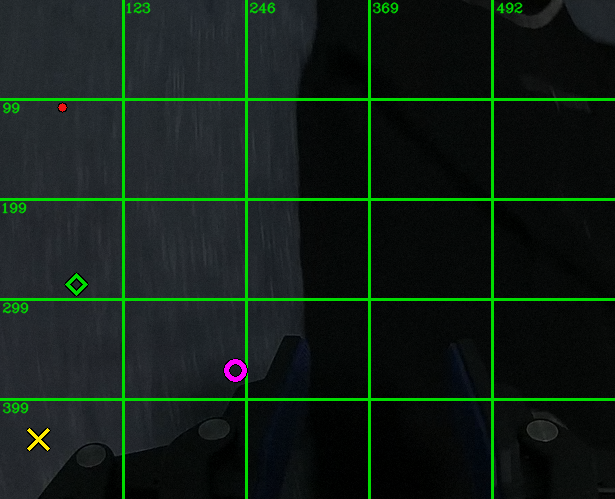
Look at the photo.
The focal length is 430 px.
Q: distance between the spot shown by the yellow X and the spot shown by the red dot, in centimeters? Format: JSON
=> {"estimate_cm": 17.3}
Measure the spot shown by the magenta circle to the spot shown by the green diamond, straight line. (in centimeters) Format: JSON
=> {"estimate_cm": 8.7}
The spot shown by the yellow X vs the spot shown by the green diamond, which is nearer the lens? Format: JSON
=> {"estimate": "spot shown by the yellow X"}
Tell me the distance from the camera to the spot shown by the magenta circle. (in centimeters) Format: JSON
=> {"estimate_cm": 19.3}
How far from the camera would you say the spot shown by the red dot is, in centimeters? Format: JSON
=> {"estimate_cm": 20.9}
